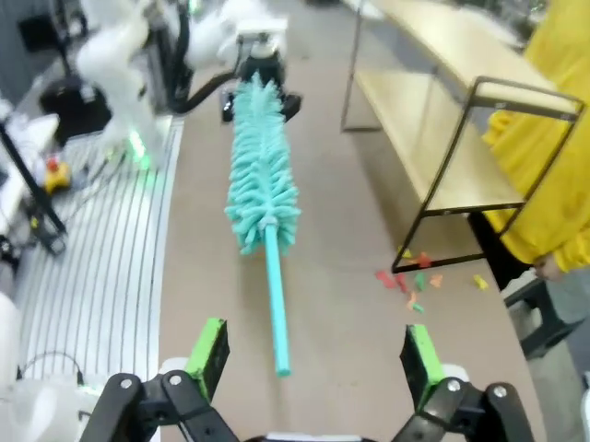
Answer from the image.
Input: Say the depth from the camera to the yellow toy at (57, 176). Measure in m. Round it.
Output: Close to 0.81 meters.
